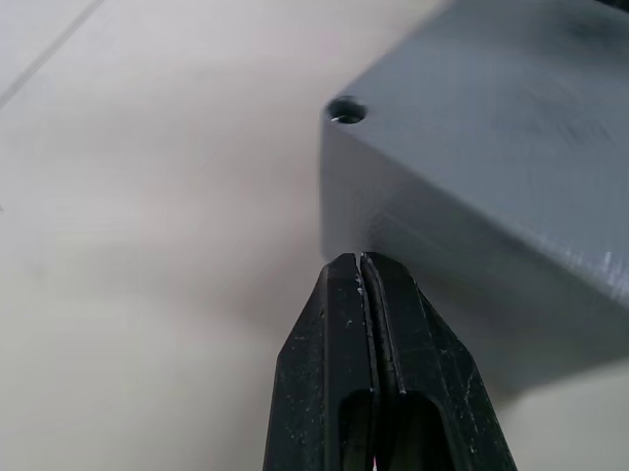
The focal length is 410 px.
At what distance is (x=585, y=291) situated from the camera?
0.066 m

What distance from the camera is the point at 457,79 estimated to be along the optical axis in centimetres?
8.3

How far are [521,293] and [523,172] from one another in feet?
0.071

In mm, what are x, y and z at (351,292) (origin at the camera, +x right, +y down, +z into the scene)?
(7, 10, 73)

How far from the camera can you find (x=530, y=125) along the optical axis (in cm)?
7.7

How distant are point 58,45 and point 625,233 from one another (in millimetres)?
229

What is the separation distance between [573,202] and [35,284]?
14.4cm

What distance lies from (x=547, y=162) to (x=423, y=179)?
23mm

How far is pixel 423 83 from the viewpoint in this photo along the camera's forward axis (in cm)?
8.2

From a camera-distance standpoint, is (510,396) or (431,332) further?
(510,396)

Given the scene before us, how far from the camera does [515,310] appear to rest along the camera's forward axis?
2.95 inches

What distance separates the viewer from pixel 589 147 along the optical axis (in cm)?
7.5

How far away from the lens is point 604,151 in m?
0.075

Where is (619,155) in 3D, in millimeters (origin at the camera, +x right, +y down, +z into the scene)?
(57, -15, 74)

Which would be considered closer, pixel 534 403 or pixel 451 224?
pixel 451 224

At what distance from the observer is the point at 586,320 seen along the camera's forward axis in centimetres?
6.8

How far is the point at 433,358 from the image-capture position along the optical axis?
61mm

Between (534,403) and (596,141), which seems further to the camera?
(534,403)

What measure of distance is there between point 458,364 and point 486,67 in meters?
0.063

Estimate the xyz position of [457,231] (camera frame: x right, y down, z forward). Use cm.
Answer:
(2.6, -0.1, 7.3)

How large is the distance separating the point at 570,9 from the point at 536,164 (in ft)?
0.171
